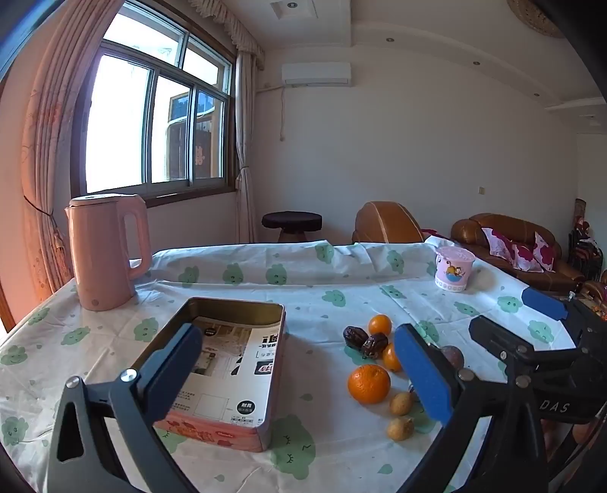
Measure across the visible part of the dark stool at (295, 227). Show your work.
Actual size ≈ 56.3 cm
Endpoints: (263, 227), (322, 227)
Size in the image = 322 − 263 = 59 px
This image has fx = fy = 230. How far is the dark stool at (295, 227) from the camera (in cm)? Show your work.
Depth = focal length × actual size ÷ size in the image = 230 × 56.3 ÷ 59 = 219.5 cm
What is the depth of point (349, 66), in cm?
187.1
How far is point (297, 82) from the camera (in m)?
2.092
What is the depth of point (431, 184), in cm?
226.0
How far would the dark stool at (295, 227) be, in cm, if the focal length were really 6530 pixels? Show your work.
Depth = focal length × actual size ÷ size in the image = 6530 × 56.3 ÷ 59 = 6231.2 cm
